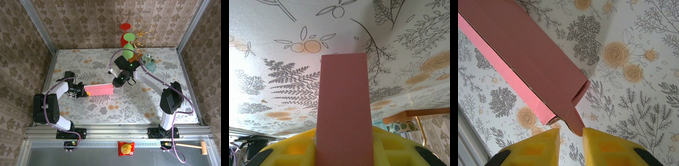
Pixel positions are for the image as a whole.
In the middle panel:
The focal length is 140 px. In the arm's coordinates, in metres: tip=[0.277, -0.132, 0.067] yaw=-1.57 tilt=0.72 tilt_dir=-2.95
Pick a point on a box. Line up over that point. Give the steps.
Box: at (344, 103)
Going straight down, the gripper lands at: (331, 65)
Error right in the picture ≈ 0.003 m
Error up in the picture ≈ 0.030 m (measured parallel to the ground, though from here the point appears below the landing spot)
Picture right, in the arm's axes = (cos(yaw), sin(yaw)) = (cos(-1.57), sin(-1.57)) = (0.001, -1.000)
Picture up, in the arm's axes = (-sin(yaw), cos(yaw)) = (1.000, 0.001)
Move = error right × picture right + error up × picture up = 0.003 × (0.001, -1.000) + 0.030 × (1.000, 0.001) = (0.030, -0.003) m
Goal = tip + move = (0.277, -0.132) + (0.030, -0.003) = (0.307, -0.135) m
Distance to move = √(0.030² + (-0.003)²) = 0.030 m
Lined up before the move (within 0.02 m)? 0.030 ≥ 0.02, so no
